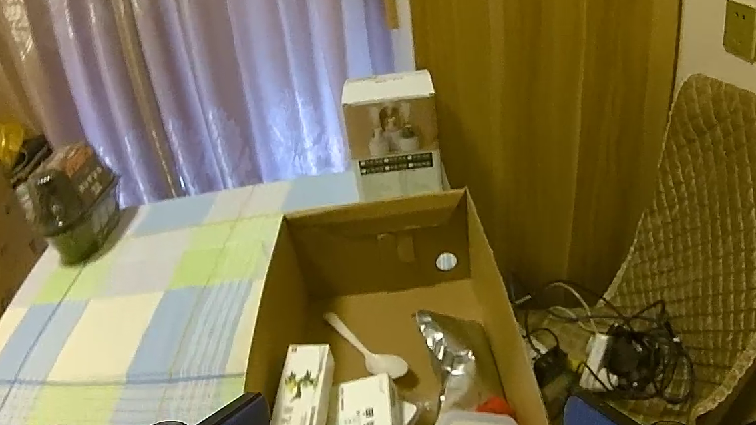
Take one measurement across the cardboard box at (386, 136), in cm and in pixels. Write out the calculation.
Physical span ≈ 13.1 cm
Edge pixels: (347, 141), (438, 130)
Span in the image = √((438 - 347)² + (141 - 130)²) = 92 px
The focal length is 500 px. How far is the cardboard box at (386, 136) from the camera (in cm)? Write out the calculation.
Depth = focal length × physical span / span in the image = 500 × 13.1 / 92 = 71.2 cm
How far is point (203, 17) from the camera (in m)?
1.40
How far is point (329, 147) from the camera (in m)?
1.76
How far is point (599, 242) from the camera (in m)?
1.06
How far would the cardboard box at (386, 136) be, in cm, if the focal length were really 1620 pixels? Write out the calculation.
Depth = focal length × physical span / span in the image = 1620 × 13.1 / 92 = 230.7 cm
